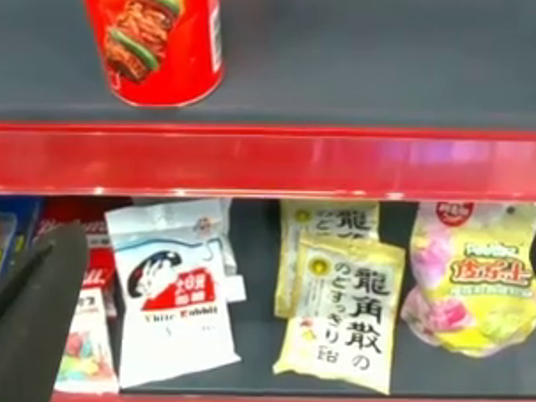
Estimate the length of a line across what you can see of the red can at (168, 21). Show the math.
True span ≈ 6.1 cm
Edge pixels: (92, 26), (219, 19)
Span in the image = √((219 - 92)² + (26 - 19)²) = 127 px
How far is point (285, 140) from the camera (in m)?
0.31
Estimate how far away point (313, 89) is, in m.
0.32
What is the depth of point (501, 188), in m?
0.33
